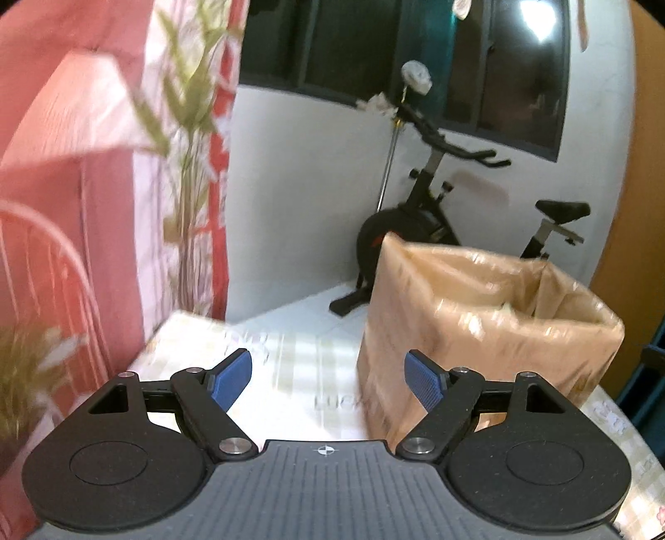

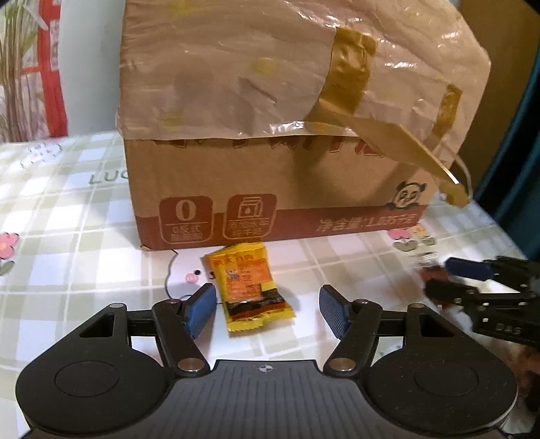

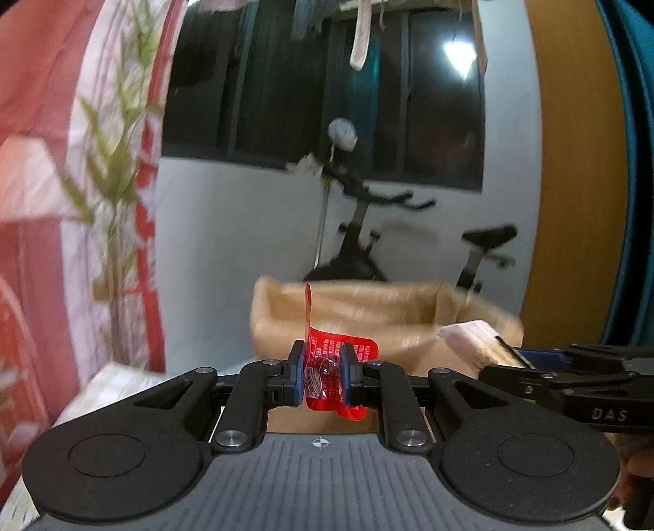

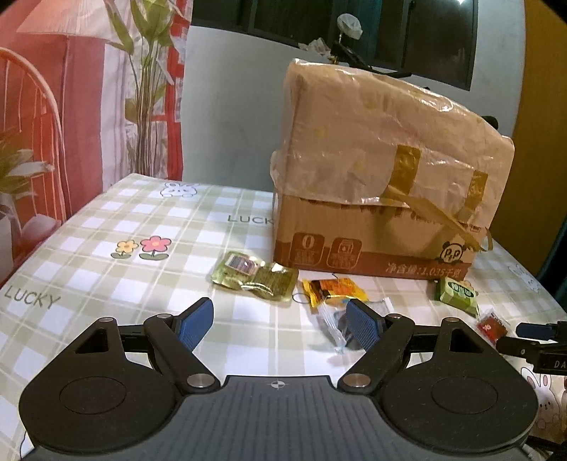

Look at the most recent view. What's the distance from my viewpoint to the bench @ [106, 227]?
33.0cm.
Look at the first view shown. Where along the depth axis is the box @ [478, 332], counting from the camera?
22.2cm.
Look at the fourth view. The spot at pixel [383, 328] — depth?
9.8cm.
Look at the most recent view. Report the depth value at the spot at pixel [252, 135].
135.2cm.
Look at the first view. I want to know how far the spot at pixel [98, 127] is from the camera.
25.8cm.
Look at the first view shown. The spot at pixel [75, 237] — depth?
26.9cm.
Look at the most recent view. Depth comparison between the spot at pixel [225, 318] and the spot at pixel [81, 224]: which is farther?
The spot at pixel [81, 224].
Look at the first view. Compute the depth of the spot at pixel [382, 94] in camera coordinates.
148.9cm.
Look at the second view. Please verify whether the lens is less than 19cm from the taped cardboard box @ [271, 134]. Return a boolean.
True
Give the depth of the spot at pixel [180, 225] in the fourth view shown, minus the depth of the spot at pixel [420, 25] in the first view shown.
-104.9cm.
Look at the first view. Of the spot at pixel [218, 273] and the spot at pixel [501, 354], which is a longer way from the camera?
The spot at pixel [218, 273].
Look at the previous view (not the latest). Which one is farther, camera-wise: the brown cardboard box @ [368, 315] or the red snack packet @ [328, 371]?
The brown cardboard box.
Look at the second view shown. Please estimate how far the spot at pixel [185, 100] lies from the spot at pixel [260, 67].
4.1cm.
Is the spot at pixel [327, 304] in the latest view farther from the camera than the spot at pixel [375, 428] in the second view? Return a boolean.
True
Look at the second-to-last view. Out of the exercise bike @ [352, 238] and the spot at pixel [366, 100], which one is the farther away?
The spot at pixel [366, 100].
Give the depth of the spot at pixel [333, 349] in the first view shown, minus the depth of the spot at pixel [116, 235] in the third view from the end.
34.1cm.
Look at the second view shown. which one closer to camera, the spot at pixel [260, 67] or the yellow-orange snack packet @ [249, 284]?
The spot at pixel [260, 67].
